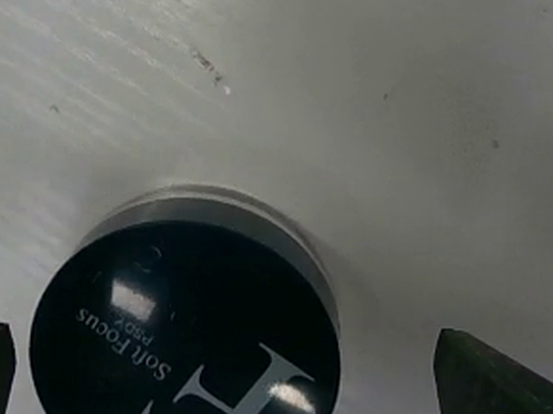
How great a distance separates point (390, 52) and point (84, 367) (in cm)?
8.9

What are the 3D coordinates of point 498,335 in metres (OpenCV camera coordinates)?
(0.051, 0.030, 0.171)

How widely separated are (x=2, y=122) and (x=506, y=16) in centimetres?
10.7

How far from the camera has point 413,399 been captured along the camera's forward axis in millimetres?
176

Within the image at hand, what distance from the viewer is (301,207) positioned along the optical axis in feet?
0.538

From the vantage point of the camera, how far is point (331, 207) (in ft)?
0.537

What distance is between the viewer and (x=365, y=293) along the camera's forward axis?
0.169 metres

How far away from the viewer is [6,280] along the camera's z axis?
0.171 m

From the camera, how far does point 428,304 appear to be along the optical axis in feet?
0.556

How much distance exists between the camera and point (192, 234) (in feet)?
0.460

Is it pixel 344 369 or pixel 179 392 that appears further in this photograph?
pixel 344 369

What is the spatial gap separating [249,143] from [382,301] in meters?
0.047

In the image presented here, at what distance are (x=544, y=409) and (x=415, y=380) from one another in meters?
0.077

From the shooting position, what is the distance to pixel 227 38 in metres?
0.154

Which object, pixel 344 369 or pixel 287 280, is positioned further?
pixel 344 369

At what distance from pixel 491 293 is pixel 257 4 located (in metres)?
0.081

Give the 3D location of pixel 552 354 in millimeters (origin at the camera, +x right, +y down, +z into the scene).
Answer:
(63, 34, 172)

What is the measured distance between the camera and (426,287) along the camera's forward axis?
16.8cm

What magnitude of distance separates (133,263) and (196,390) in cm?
2.9

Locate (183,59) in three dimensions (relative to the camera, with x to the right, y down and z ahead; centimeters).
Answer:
(-1.9, -3.0, 15.6)

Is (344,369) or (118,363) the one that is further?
(344,369)
